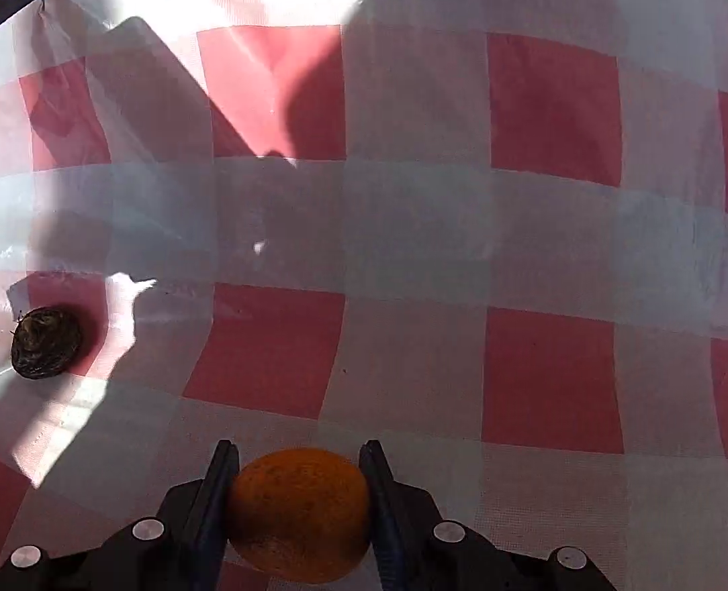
Q: Which has more distance from the camera: pixel column 645, row 417 or pixel column 257, row 172?
[1] pixel column 645, row 417
[2] pixel column 257, row 172
A: [2] pixel column 257, row 172
Q: How far are pixel column 398, row 212 and pixel column 645, row 417 from each other?
[1] 8.4 centimetres
[2] 12.0 centimetres
A: [2] 12.0 centimetres
Q: Give me the depth of pixel column 626, row 387.
[1] 6.7 centimetres
[2] 46.2 centimetres
[3] 24.3 centimetres
[4] 12.8 centimetres
A: [4] 12.8 centimetres
Q: Given 5 centimetres, is pixel column 223, row 496 nearer the camera than that?
[1] Yes
[2] No
A: [2] No
Q: Give the depth of pixel column 362, row 433 relative to the camera.
[1] 12.4 centimetres
[2] 8.0 centimetres
[3] 5.1 centimetres
A: [1] 12.4 centimetres
Q: From the camera, how far is pixel column 600, row 80?
[1] 12.7 centimetres
[2] 26.7 centimetres
[3] 56.0 centimetres
[4] 117.5 centimetres
A: [1] 12.7 centimetres
